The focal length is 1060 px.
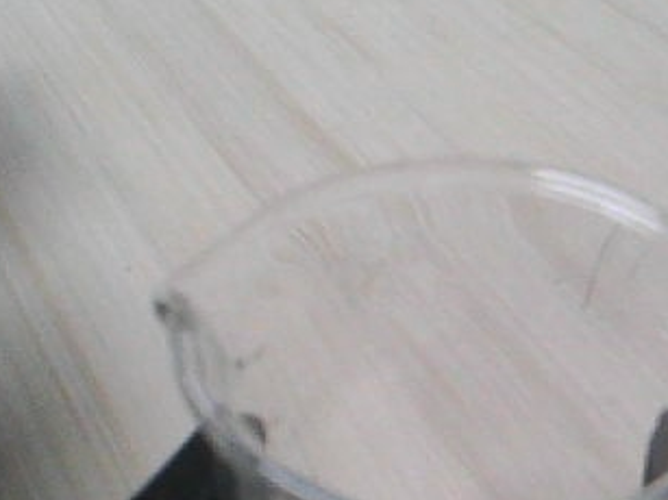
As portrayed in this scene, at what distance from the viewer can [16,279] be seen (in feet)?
0.63

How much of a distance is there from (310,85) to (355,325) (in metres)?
0.12

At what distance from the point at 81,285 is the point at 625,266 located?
112 millimetres

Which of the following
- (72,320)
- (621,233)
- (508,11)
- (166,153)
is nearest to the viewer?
(621,233)

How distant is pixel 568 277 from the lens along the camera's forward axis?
0.11 meters

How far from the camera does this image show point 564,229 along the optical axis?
0.338 ft

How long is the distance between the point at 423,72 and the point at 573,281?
0.13m

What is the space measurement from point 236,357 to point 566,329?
0.114 feet

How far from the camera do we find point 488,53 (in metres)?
0.23

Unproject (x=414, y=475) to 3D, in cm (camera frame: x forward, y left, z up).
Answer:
(13.3, -1.0, -2.8)

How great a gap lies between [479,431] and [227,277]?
40 millimetres

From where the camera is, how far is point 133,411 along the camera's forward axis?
0.17 metres

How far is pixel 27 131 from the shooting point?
0.723 feet

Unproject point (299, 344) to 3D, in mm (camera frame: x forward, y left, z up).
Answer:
(111, 3, -10)

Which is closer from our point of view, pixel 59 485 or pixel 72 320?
pixel 59 485

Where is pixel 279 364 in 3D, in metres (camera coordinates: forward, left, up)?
(0.109, 0.005, -0.011)

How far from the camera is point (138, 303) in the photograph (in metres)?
0.18

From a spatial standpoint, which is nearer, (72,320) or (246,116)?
(72,320)

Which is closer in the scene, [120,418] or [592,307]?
[592,307]

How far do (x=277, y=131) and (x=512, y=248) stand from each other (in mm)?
114

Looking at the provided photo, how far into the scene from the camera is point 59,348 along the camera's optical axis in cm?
17.9

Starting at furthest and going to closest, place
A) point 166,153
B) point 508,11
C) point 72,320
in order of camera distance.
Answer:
point 508,11 > point 166,153 > point 72,320

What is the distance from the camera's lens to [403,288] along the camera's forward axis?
114mm
